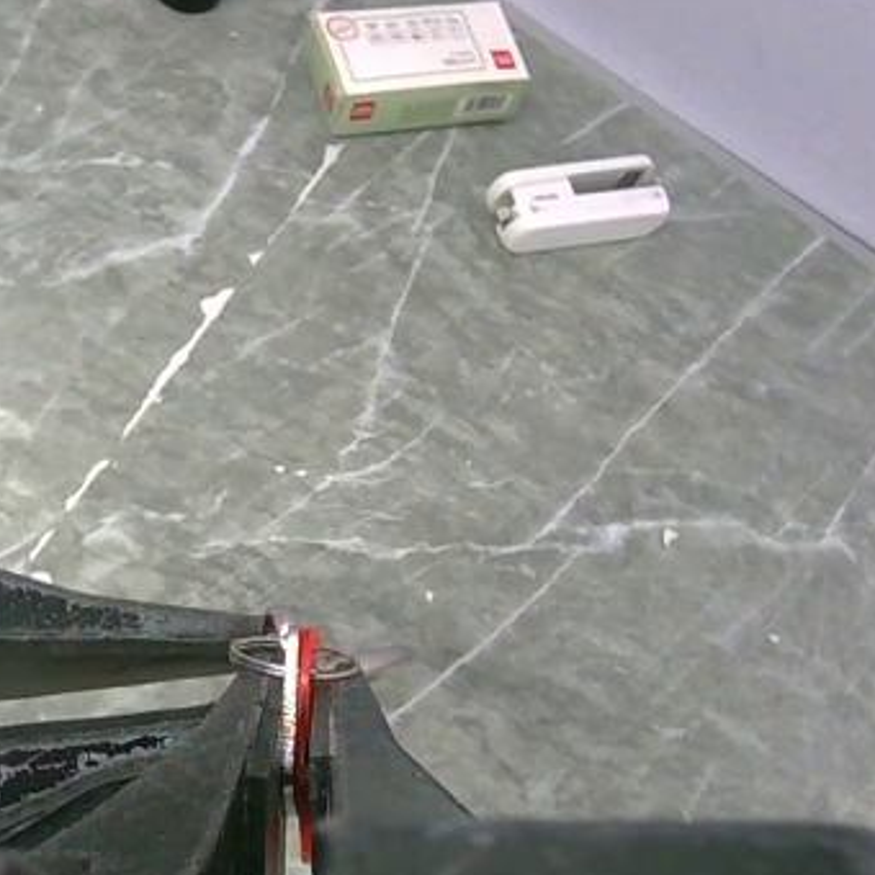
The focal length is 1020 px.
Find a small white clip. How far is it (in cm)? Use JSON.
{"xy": [590, 202], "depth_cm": 55.1}
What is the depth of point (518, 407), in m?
0.530
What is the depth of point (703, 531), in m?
0.537
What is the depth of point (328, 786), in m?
0.095
